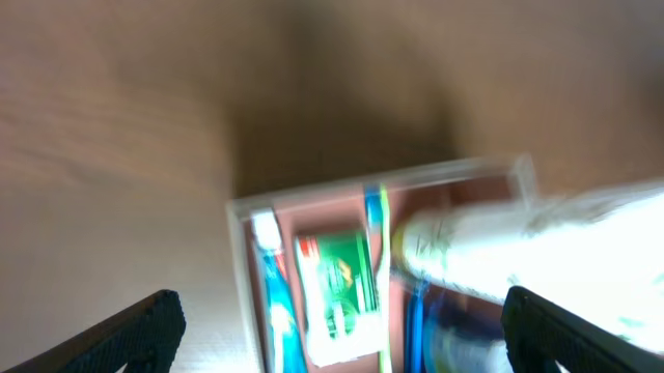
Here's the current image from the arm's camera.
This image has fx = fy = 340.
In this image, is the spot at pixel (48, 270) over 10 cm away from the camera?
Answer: yes
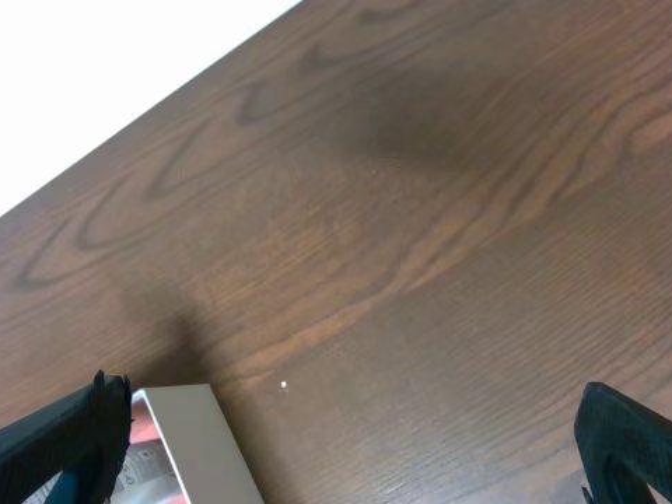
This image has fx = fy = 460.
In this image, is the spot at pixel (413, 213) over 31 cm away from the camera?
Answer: yes
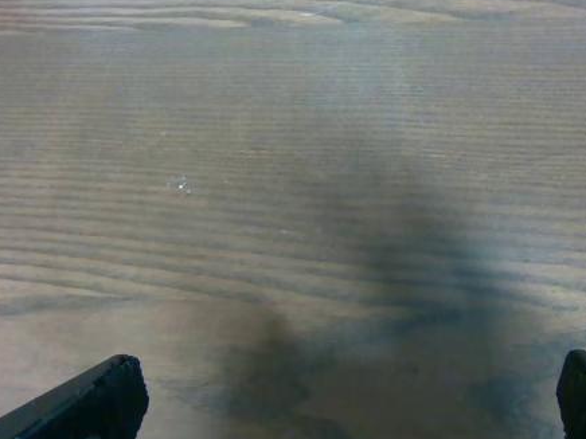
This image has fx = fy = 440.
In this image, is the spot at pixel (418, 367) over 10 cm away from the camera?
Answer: yes
